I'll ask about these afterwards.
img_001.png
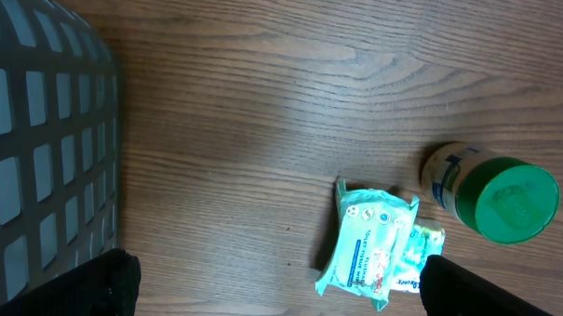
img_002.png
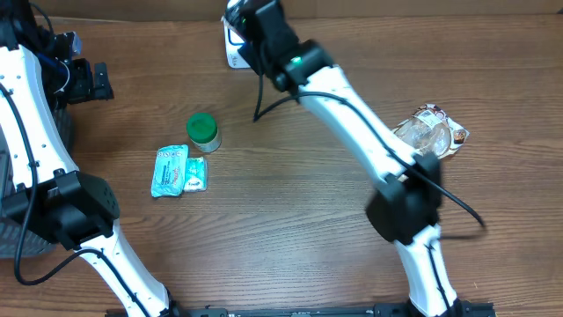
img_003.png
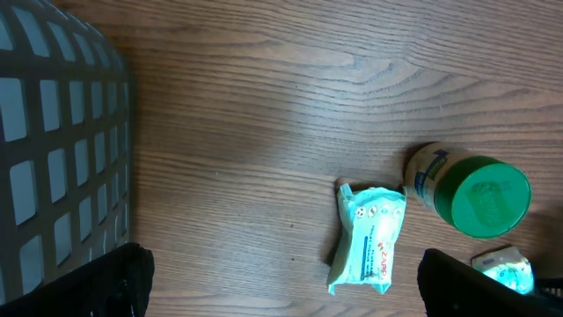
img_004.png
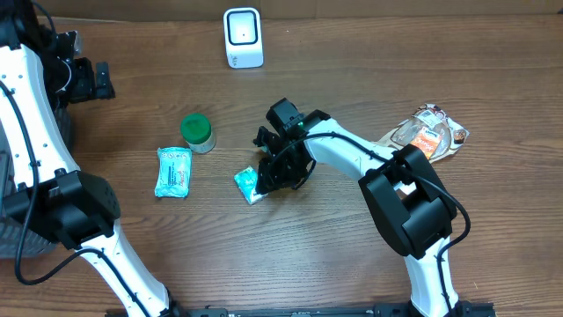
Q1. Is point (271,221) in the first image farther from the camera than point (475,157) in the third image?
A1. yes

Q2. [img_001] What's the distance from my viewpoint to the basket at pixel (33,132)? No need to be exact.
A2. approximately 0.13 m

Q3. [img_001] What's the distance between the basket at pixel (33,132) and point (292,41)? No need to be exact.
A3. approximately 0.20 m

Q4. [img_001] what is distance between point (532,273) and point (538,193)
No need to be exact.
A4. approximately 0.19 m

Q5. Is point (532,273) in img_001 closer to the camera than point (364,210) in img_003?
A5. no

